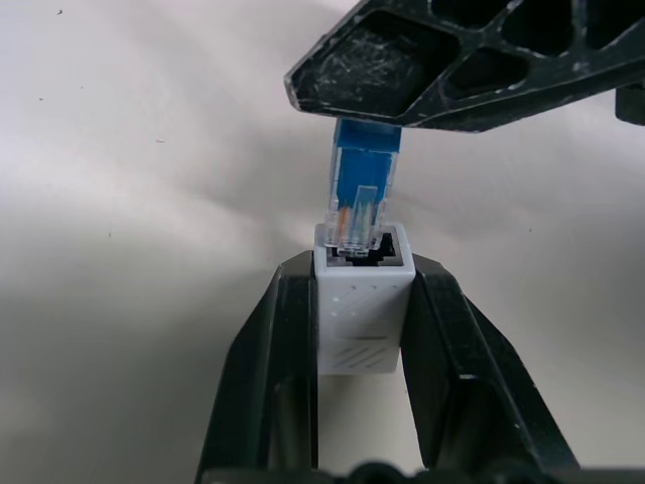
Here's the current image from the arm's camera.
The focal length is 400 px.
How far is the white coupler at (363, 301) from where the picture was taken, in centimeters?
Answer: 8.2 centimeters
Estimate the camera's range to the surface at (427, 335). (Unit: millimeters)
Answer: 70 millimeters
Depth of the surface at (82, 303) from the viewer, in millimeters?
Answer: 95 millimeters
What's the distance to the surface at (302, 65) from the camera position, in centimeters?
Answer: 6.1 centimeters
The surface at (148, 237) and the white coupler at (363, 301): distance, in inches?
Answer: 2.4 inches
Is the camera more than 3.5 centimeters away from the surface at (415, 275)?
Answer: yes
